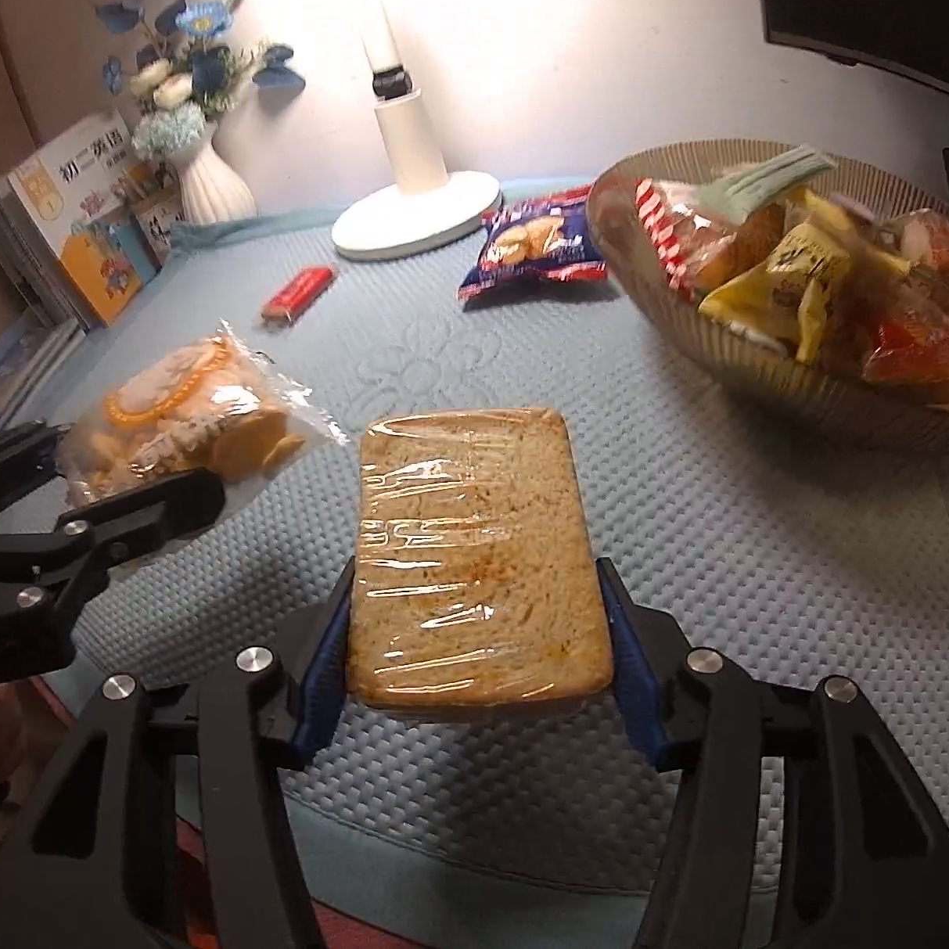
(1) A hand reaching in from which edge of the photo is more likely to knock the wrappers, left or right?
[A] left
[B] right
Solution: B
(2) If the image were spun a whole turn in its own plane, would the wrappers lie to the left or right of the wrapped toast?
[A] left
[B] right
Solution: B
